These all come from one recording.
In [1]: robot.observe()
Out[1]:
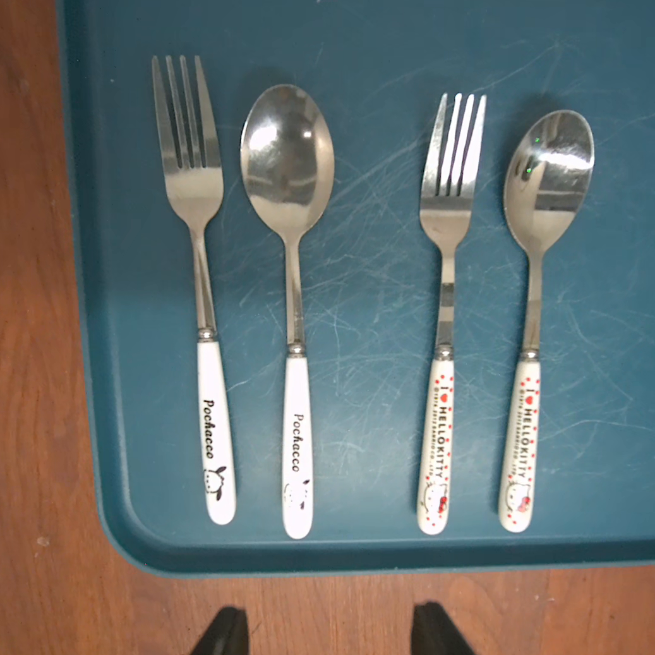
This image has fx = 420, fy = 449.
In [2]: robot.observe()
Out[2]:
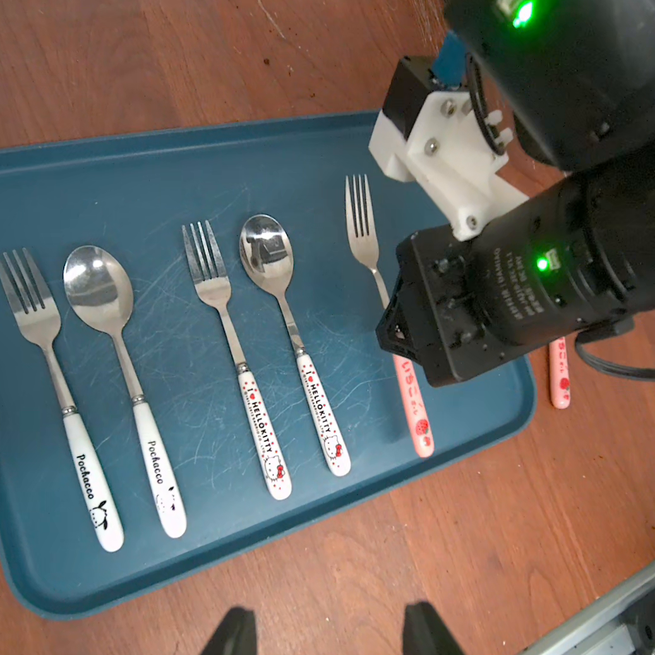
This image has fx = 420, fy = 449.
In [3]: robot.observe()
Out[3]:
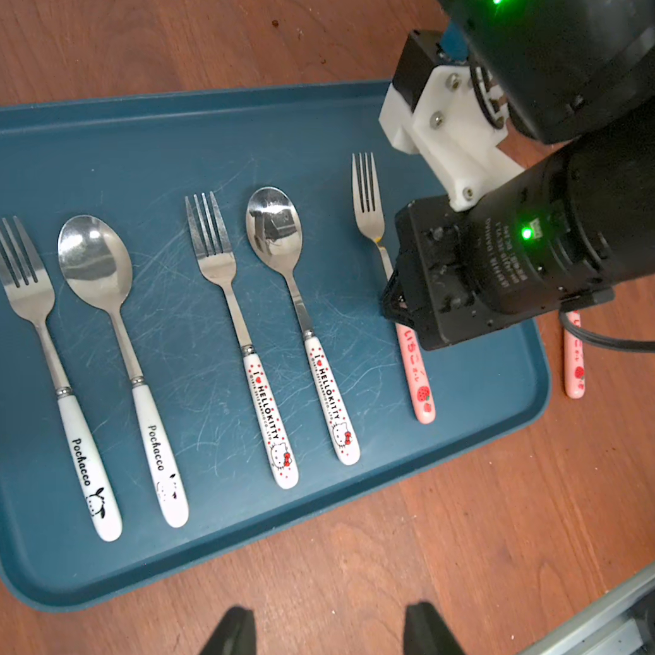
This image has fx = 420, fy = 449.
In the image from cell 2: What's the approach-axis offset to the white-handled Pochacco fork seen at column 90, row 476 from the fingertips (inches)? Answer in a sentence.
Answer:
In the gripper's forward direction, the gap from the tips to the white-handled Pochacco fork seen at column 90, row 476 measures 5.2 inches.
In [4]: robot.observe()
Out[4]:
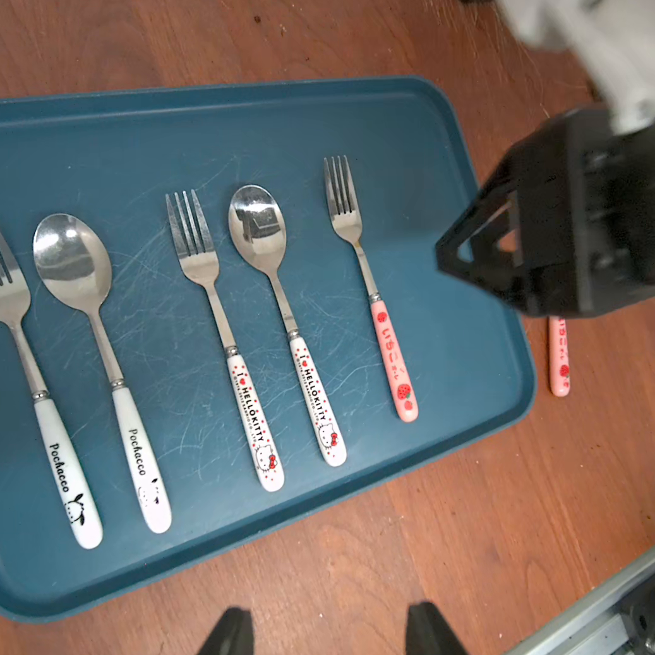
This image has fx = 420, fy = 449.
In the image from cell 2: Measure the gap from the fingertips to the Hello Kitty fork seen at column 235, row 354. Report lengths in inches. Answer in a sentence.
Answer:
The Euclidean distance from the gripper fingertips to the Hello Kitty fork seen at column 235, row 354 is 8.3 inches.
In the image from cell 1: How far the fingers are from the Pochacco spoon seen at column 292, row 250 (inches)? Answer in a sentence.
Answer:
Measured from the fingertips, the Pochacco spoon seen at column 292, row 250 is 5.2 inches away.
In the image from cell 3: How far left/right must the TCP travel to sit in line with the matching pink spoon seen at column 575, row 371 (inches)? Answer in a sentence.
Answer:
The sideways correction needed to align the end effector with the matching pink spoon seen at column 575, row 371 is 7.7 inches right.
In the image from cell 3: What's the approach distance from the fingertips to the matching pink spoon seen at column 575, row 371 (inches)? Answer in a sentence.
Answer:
Along the gripper's pointing direction, the matching pink spoon seen at column 575, row 371 lies ahead of the fingertips by 9.7 inches.
